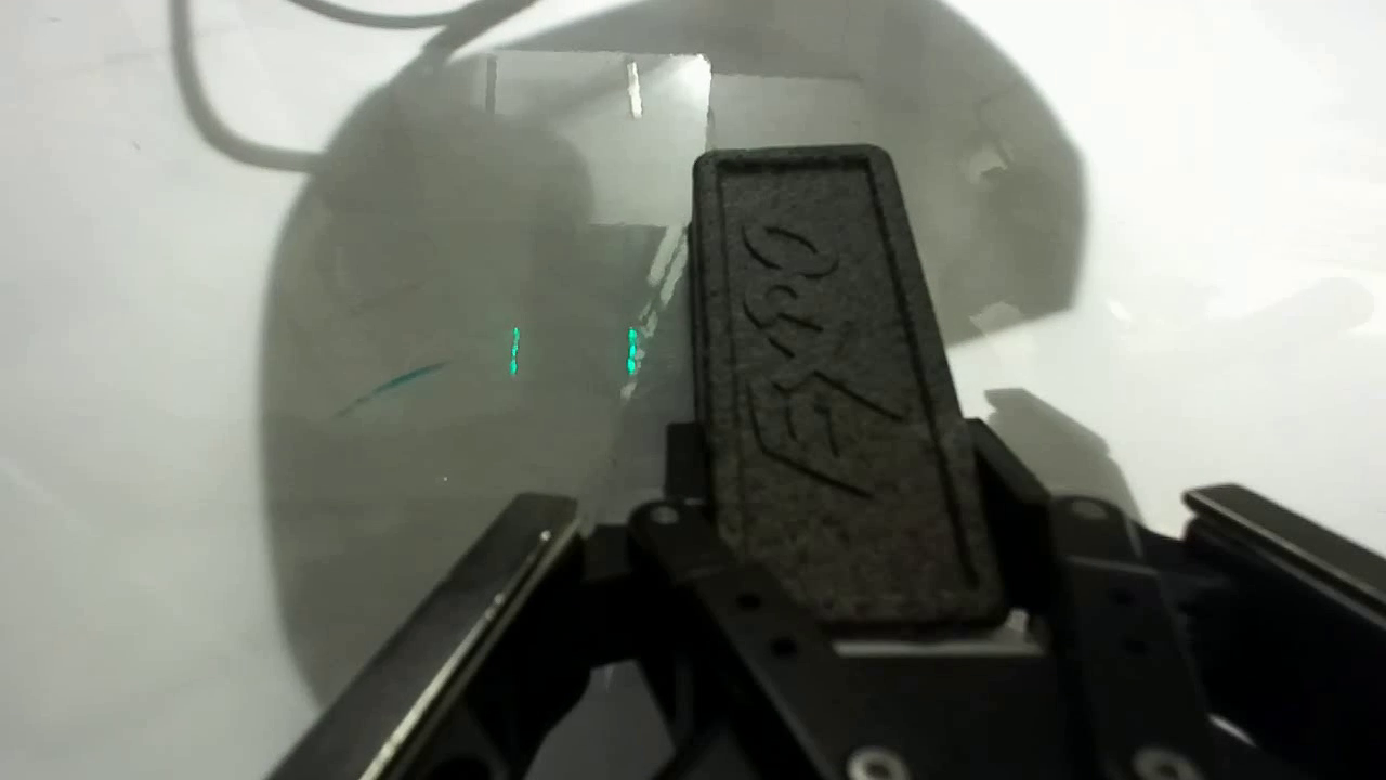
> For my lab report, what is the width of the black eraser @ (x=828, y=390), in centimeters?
Close to 5 centimeters.
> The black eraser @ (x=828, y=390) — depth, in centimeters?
15 centimeters from the camera.
